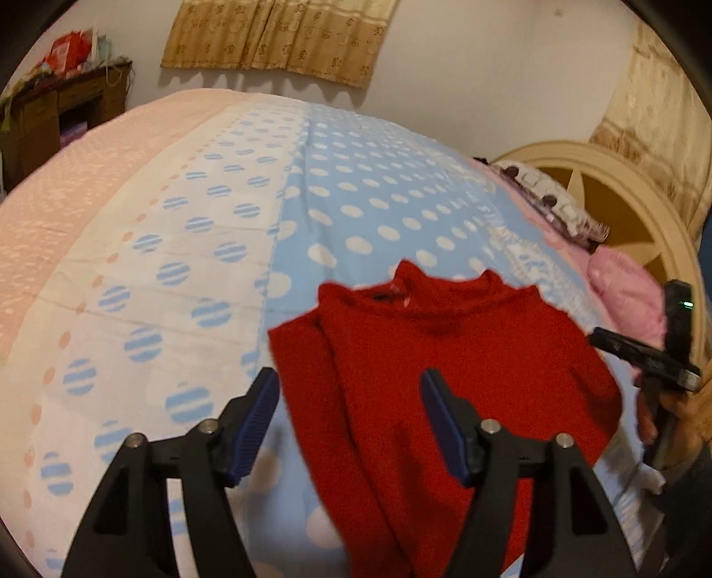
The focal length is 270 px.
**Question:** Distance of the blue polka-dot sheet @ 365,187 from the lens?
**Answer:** Approximately 410 millimeters.

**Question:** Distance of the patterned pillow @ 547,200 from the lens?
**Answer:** Approximately 876 millimeters.

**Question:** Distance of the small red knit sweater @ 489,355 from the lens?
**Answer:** Approximately 231 millimeters.

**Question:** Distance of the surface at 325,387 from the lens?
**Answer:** Approximately 151 millimeters.

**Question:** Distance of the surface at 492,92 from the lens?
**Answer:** Approximately 1488 millimeters.

